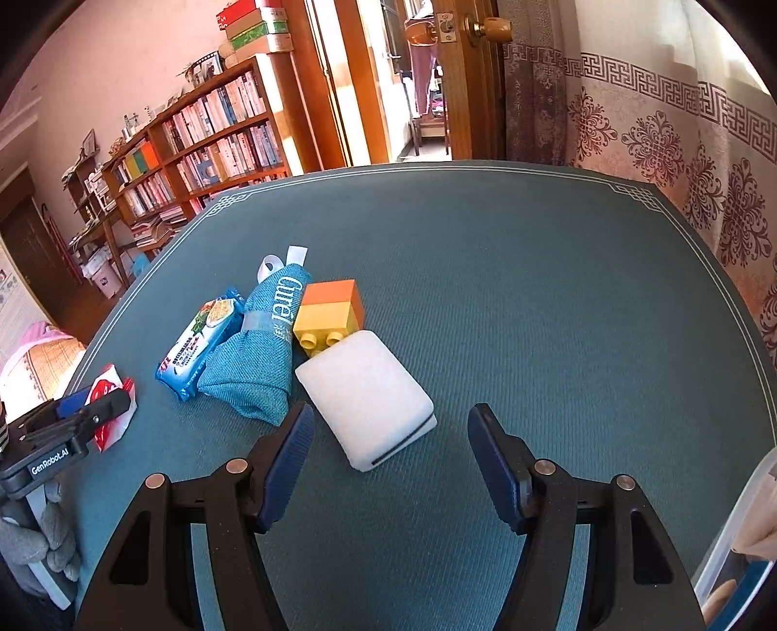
**Is the blue snack packet seen at [217, 321] more or less of a hazard to an arm working on the left side of the view than to one on the right?
a. less b. more**
b.

**If this camera image were flipped horizontally once, which side of the blue snack packet seen at [217, 321] would the white foam block seen at [365, 395] be on: right or left?
a. right b. left**
b.

**Suppose one were moved onto the camera's line of sight to the other, both keeping their distances. Which of the blue snack packet seen at [217, 321] or the white foam block seen at [365, 395] would do the blocking?
a. the white foam block b. the blue snack packet**
a.

**If this photo were mirrored side-to-side, on which side of centre would the blue cloth seen at [246, 371] be: right or left?
a. right b. left**
a.

**For which would a laser rangefinder at the camera measure a shorter light flight time: the white foam block seen at [365, 395] or the blue snack packet seen at [217, 321]?
a. the blue snack packet b. the white foam block**
b.

